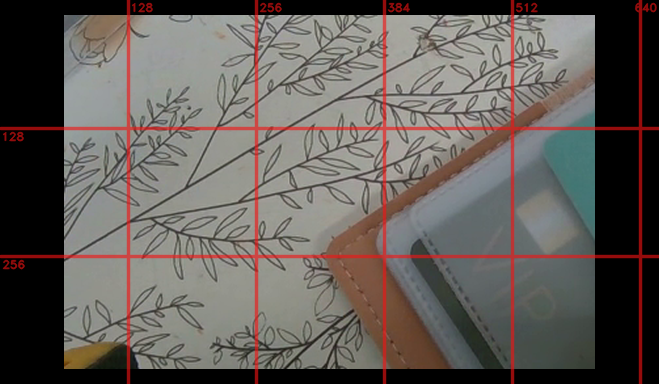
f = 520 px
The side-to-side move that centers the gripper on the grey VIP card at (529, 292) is 1.1 inches to the right.
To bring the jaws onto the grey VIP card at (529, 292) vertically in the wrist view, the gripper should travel 0.3 inches up.
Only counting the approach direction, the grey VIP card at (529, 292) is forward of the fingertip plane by 0.4 inches.
